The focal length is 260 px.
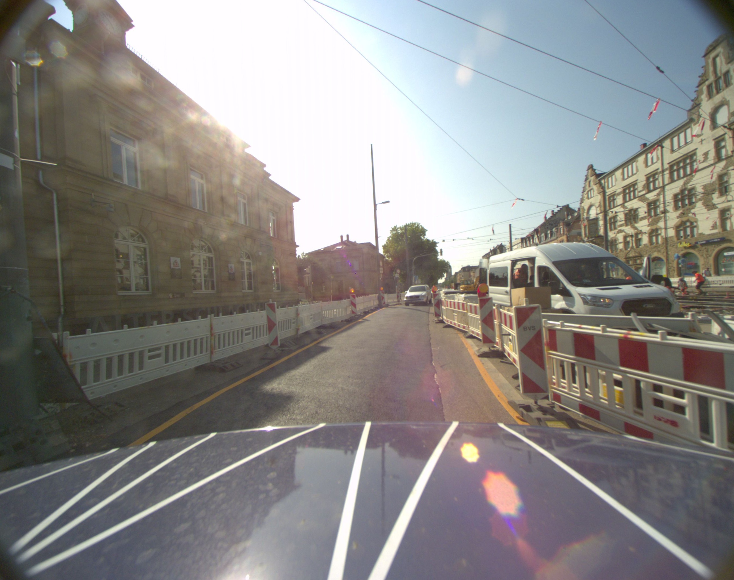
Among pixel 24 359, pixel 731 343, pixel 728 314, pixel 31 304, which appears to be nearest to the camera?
pixel 24 359

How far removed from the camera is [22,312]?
25.5 feet

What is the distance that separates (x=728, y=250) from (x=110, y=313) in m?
49.4

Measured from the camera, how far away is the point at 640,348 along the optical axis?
3178mm

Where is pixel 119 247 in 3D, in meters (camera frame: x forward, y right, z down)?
(10.07, -9.74, -1.78)

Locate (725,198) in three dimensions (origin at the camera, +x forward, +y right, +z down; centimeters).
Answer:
(2576, 3566, -946)

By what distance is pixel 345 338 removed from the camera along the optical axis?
27.2 ft

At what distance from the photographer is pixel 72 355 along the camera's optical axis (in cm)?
337

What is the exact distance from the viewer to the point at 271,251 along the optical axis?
17776 mm

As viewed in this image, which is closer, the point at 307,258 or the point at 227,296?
the point at 227,296

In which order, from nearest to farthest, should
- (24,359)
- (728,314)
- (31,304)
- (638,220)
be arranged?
(24,359), (31,304), (728,314), (638,220)

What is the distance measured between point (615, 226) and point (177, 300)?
57892 millimetres

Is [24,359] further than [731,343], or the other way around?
[731,343]

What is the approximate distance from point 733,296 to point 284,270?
102 ft

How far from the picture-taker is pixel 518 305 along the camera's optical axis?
5.40m

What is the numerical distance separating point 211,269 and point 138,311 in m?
4.52

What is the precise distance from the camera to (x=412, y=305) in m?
23.3

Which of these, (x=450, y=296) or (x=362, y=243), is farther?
(x=362, y=243)

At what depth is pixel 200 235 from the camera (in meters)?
13.4

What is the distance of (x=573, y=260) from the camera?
712cm

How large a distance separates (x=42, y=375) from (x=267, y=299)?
1630cm

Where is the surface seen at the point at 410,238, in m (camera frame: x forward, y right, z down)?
(55.73, 9.09, -11.75)

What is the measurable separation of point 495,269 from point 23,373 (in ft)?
36.9
